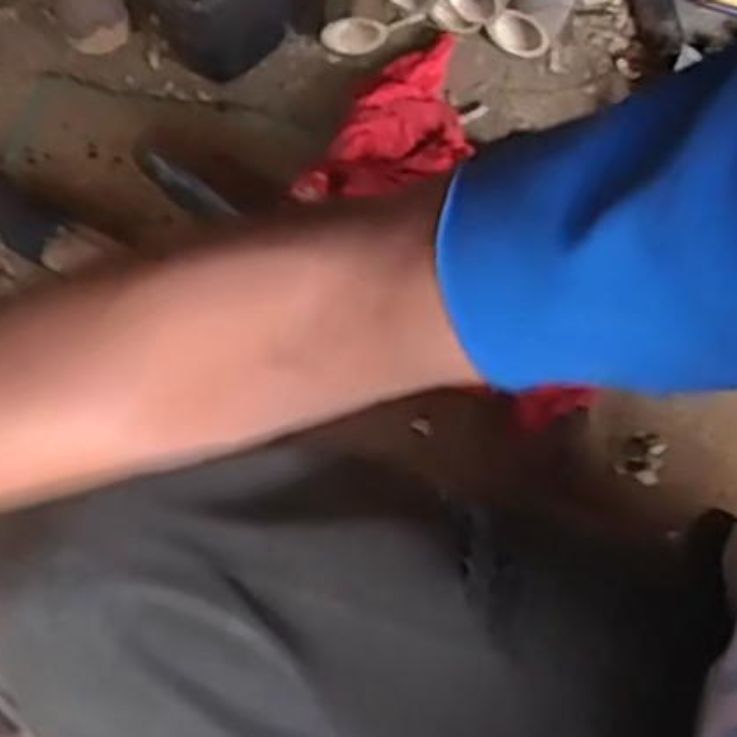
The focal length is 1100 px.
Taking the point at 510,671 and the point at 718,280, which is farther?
the point at 510,671

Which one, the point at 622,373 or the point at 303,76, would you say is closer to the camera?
the point at 622,373

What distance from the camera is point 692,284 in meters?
0.279

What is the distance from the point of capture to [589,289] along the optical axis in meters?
0.290

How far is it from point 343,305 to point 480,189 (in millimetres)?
59

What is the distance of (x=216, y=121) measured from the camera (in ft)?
3.137

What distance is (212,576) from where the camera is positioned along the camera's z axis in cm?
35.2

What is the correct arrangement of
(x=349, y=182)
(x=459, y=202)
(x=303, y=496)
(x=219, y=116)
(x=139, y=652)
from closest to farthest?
(x=459, y=202), (x=139, y=652), (x=303, y=496), (x=349, y=182), (x=219, y=116)

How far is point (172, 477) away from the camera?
360 millimetres

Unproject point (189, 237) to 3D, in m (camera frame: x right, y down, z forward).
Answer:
(-0.147, -0.108, 0.899)

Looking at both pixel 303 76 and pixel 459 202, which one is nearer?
pixel 459 202

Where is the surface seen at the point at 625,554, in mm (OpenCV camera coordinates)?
(117, 84, 508)

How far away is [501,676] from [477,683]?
0.42 inches

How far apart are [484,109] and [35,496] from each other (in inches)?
27.42

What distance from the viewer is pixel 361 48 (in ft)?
3.178

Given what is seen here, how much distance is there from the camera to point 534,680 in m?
0.411

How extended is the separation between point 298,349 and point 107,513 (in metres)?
0.080

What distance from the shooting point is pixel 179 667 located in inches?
13.71

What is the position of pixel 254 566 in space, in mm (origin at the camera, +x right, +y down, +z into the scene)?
(-37, 64, 363)

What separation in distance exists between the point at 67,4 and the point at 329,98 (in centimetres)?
24.5

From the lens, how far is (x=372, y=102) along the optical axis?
93.0 cm

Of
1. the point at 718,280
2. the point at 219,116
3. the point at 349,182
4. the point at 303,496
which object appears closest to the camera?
the point at 718,280

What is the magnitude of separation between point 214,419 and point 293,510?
47 millimetres
